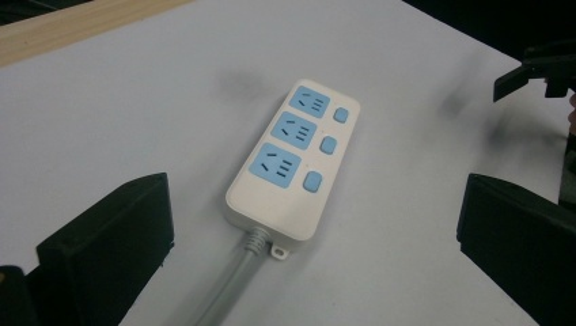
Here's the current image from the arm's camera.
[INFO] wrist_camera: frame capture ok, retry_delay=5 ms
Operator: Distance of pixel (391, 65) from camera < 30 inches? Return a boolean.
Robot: true
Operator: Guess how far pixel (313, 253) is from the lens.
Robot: approximately 9.2 inches
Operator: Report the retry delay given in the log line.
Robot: 5 ms
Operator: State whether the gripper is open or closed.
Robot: The gripper is open, with its two dark jaws wide apart.
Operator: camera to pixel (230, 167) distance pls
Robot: approximately 10.3 inches
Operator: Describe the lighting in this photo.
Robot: The lighting is rather dim, with soft shadows on the tabletop.
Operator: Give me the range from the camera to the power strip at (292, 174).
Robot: approximately 9.3 inches
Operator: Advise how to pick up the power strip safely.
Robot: Grip it across its narrow sides and lift it by the body rather than pulling on the cable.
